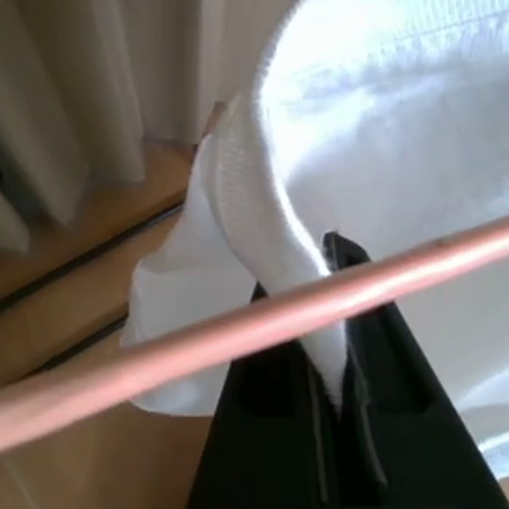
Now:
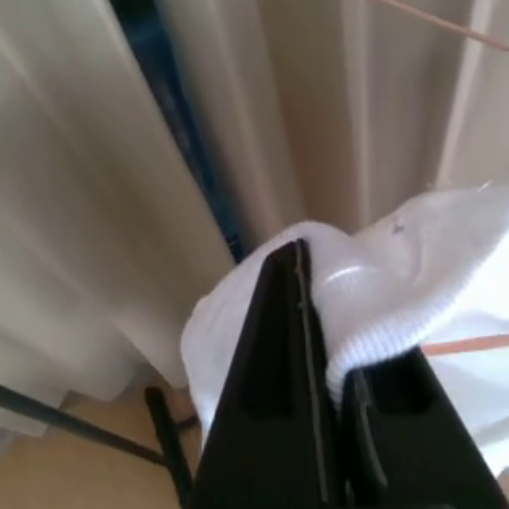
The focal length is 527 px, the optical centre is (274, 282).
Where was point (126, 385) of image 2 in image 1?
out of view
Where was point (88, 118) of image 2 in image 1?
out of view
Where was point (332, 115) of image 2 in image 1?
out of view
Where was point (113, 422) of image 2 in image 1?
out of view
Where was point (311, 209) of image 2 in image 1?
[51, 67]
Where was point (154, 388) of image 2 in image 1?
out of view
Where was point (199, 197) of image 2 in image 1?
out of view
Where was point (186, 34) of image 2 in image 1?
out of view
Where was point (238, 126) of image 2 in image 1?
out of view
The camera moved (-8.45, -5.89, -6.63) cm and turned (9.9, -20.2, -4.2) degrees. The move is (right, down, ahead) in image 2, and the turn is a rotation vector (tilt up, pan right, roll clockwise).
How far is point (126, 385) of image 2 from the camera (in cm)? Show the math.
Same point in image 1: out of view, so can't triangulate
Depth by eye ≈ 125.5 cm
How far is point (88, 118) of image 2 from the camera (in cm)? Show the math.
Same point in image 1: out of view, so can't triangulate
Depth by eye ≈ 57.7 cm
